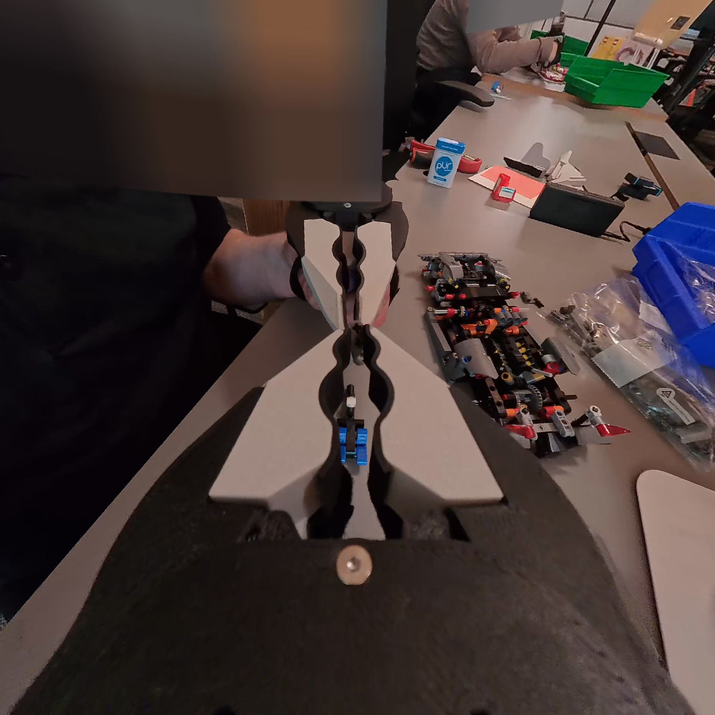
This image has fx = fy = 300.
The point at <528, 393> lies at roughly 285 mm from the camera.
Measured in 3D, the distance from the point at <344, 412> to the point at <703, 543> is 307 mm.
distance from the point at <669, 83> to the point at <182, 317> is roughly 5496 mm
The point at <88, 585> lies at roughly 189 mm from the camera.
